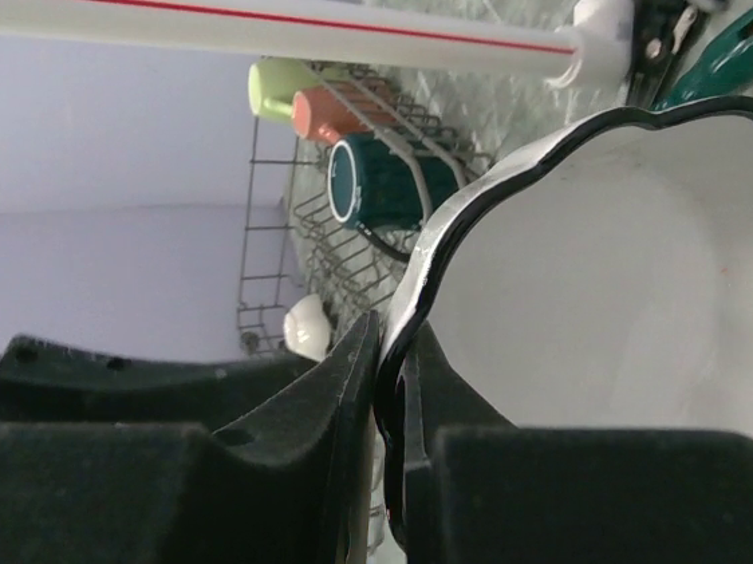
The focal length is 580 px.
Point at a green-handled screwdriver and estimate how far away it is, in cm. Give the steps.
Location: (750, 46)
Edges: (716, 38), (752, 80)
Apparent size = √((752 - 716)² + (80 - 38)²) = 55 px
Real size ≈ 2.5 cm
Distance = focal length · real size / apparent size = 580 · 2.5 / 55 = 26.4 cm
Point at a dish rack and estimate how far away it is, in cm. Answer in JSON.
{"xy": [349, 264], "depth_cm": 73.9}
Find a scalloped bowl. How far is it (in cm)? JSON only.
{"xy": [641, 283], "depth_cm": 17.2}
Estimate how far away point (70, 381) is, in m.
0.218
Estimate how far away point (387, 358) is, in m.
0.115
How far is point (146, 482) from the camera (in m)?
0.032
